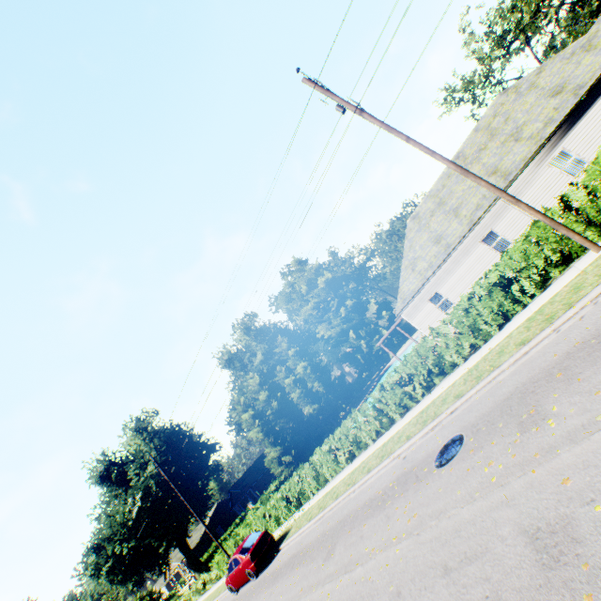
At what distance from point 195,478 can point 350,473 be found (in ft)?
128

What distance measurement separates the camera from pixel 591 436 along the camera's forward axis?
176 inches

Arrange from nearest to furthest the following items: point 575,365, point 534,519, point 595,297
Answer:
point 534,519 < point 575,365 < point 595,297

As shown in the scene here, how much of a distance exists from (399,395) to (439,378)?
6.74 ft

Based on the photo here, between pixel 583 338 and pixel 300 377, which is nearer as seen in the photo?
pixel 583 338

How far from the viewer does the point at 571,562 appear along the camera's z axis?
3428 millimetres

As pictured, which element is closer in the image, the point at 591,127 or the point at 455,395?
the point at 455,395

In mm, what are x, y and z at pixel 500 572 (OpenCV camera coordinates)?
(2726, 3714, 4105)

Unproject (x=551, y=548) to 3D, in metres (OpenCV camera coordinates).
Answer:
(3.12, 3.09, 3.74)

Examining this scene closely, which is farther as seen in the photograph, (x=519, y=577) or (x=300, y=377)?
(x=300, y=377)

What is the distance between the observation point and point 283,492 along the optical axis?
20266 mm

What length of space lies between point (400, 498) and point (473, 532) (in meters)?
3.73

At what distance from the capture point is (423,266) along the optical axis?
21.8 meters

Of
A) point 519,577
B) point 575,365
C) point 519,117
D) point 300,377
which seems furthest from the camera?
point 300,377

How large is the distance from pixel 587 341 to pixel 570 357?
454 millimetres

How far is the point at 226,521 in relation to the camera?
59750mm

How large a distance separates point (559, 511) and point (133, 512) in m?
46.8

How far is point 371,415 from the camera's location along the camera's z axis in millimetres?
15289

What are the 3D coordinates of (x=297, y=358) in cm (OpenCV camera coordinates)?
(-55, 970, 5047)

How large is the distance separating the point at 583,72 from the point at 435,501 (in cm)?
2162

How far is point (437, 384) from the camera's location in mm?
13375

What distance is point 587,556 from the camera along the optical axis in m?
3.34

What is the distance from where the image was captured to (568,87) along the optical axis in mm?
15867
